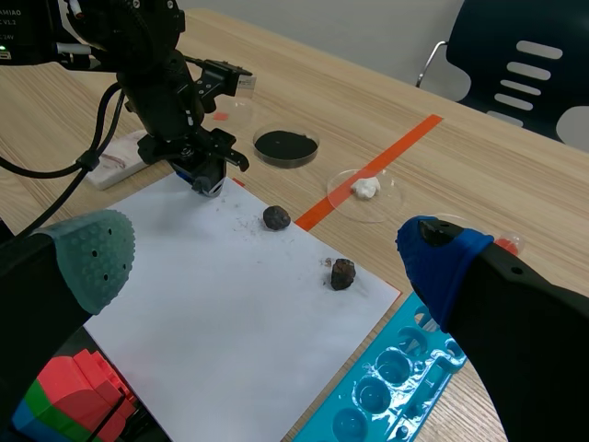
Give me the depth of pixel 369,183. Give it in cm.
The camera is 43.1 centimeters from pixel 369,183.
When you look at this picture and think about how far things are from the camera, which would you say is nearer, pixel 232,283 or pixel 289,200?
Pixel 232,283, it seems.
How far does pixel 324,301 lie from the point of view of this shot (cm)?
About 33.5 centimeters.
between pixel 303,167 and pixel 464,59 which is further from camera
Probably pixel 464,59.
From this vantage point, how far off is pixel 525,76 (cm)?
Depth: 104.9 centimeters.
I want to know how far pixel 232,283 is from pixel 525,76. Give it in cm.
That's roughly 112.3 centimeters.
